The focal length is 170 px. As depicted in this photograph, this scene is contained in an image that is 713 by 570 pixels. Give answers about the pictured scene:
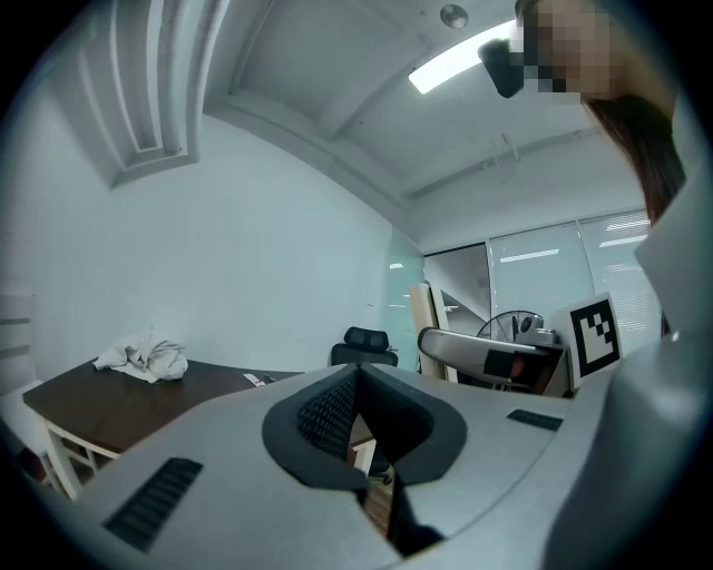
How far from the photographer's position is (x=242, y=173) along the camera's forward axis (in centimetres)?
102.7

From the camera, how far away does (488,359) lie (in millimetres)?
103

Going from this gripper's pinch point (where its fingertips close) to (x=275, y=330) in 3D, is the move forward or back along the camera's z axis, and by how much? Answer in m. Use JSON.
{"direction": "forward", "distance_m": 1.019}

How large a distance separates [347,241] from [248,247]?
906 millimetres

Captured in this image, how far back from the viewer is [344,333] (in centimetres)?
152.1

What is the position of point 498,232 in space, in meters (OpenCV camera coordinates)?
(1.829, -0.682, 1.776)

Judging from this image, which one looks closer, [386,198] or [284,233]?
[284,233]

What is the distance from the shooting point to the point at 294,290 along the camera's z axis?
1258mm

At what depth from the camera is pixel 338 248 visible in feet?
5.168

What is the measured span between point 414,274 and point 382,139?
2.009m

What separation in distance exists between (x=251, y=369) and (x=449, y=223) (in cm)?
297.8

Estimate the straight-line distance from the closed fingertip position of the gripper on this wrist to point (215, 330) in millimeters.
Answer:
1213

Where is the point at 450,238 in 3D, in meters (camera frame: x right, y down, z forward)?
(1.372, -0.677, 2.281)

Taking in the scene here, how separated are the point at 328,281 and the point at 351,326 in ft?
1.624

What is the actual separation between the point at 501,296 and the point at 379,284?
144.7 centimetres

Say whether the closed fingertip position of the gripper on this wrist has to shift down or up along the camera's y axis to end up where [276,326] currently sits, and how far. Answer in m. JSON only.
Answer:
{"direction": "down", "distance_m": 0.258}

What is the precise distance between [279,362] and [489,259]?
8.170 ft

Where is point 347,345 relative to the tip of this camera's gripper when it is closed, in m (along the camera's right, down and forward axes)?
(-0.104, 0.472, 1.271)

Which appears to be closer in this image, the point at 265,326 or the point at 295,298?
the point at 265,326

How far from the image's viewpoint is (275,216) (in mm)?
1203

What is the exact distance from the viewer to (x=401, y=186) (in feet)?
8.736

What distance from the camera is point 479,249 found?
2.217m

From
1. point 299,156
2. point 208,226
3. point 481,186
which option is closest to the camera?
point 208,226

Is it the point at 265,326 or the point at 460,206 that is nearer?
the point at 265,326

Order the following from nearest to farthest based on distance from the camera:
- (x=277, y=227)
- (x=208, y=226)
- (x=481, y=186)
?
(x=208, y=226)
(x=277, y=227)
(x=481, y=186)

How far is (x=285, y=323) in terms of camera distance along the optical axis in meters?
1.183

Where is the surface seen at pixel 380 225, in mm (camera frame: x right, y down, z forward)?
(277, -739, 2035)
